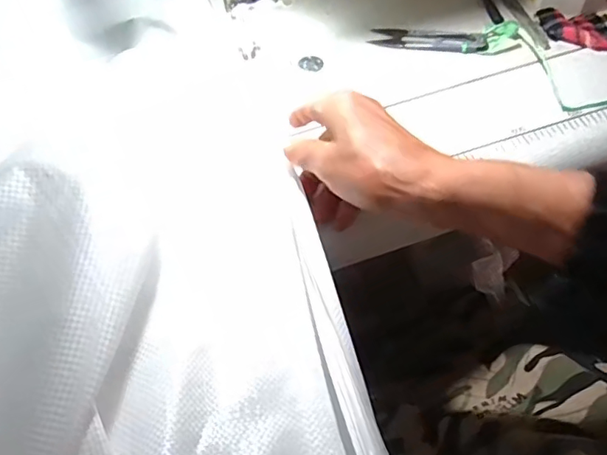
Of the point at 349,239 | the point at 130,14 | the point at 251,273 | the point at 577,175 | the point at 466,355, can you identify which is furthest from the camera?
the point at 466,355

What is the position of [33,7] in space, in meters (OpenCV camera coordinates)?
(-0.181, -0.148, 0.388)

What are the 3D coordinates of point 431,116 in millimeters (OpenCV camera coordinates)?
(106, -90, 439)

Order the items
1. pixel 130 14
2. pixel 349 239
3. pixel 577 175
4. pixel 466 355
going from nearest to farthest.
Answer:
1. pixel 577 175
2. pixel 349 239
3. pixel 130 14
4. pixel 466 355

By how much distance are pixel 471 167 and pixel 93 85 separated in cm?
26.7

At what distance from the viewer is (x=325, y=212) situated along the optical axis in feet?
1.24

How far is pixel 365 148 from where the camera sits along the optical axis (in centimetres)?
31.1

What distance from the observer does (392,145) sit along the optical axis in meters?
0.31

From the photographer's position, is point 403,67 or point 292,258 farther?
point 403,67

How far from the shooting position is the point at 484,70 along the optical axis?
1.480ft

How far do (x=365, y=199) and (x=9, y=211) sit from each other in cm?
18.3

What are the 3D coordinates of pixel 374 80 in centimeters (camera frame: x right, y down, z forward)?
(6.2, -12.5, 46.4)

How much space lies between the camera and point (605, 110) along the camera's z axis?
1.354 ft

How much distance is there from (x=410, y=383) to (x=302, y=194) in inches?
11.69

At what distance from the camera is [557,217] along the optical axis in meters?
0.28

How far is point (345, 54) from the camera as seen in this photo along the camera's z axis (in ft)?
1.58

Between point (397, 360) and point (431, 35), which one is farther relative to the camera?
point (397, 360)

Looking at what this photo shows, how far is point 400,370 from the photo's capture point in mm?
577

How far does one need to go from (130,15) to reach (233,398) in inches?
12.87

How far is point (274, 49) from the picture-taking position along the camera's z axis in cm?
48.3

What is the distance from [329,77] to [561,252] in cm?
25.9

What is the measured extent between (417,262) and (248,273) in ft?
1.16

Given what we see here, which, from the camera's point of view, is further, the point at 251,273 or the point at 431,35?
the point at 431,35
